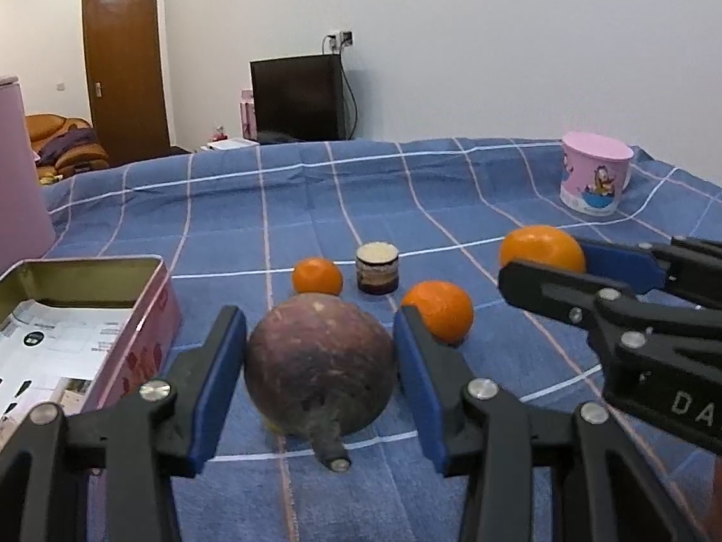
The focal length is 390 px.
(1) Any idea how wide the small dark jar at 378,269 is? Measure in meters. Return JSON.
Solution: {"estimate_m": 0.032}
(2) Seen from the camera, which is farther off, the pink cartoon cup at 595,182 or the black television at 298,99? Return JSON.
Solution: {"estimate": "black television"}
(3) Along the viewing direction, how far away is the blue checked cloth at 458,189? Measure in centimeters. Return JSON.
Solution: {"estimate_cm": 46.8}
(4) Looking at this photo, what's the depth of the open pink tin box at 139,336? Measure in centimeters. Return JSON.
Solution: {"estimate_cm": 19.7}
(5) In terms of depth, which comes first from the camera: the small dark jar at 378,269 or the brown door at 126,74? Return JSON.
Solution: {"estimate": "small dark jar"}
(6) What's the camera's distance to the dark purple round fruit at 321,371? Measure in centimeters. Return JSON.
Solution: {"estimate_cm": 10.0}
